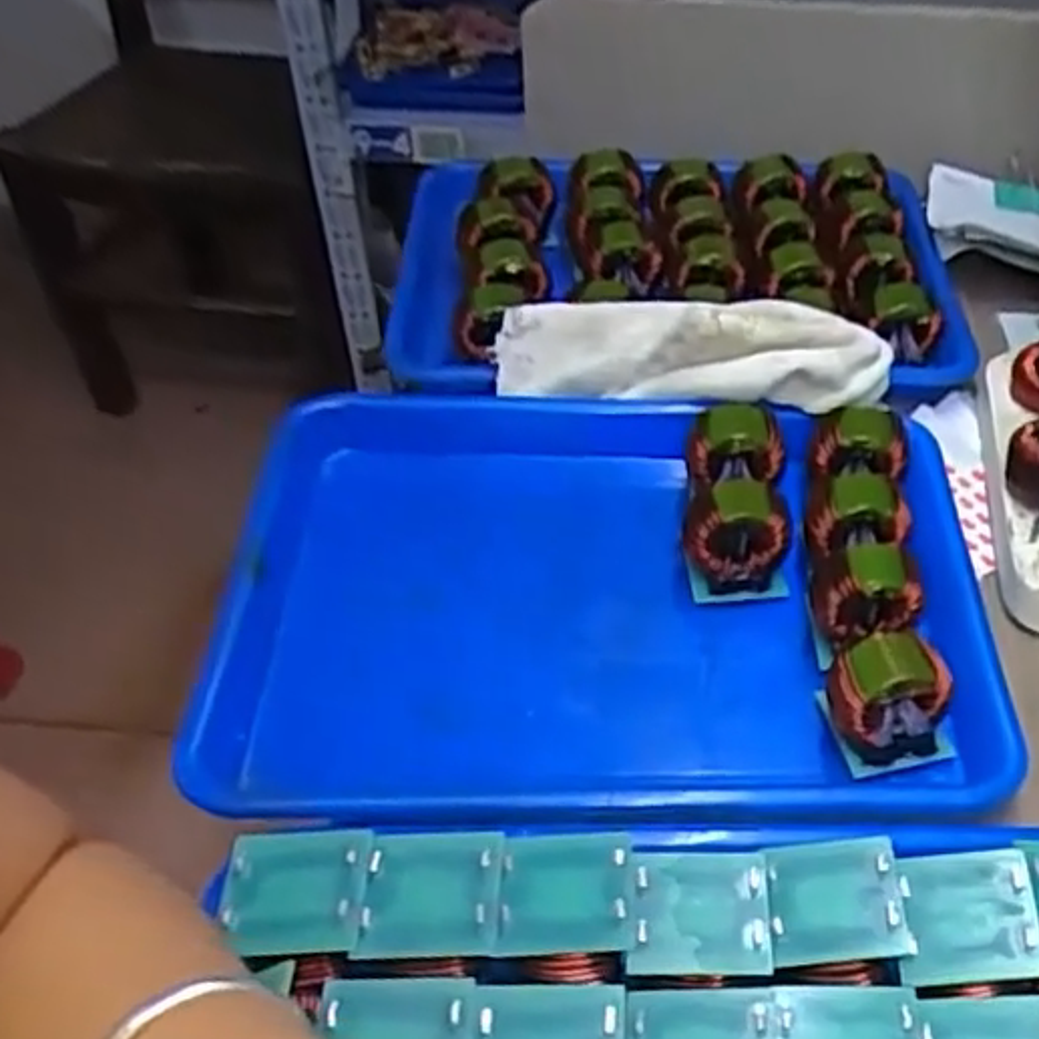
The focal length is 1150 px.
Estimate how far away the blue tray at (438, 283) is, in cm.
69.8
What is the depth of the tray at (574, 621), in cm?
52.2
